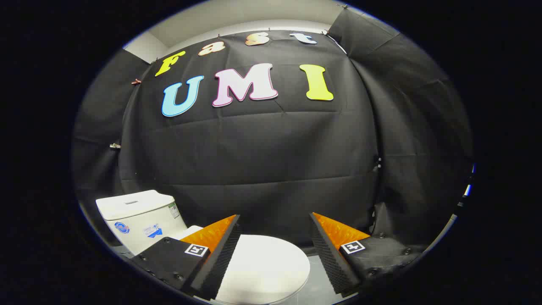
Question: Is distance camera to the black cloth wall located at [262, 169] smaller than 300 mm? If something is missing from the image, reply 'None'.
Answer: No.

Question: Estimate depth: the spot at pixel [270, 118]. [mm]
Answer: 608

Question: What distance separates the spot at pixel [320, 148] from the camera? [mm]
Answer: 616

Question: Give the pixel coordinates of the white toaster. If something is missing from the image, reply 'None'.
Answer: None

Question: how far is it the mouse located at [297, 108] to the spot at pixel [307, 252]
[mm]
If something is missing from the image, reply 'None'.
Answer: None

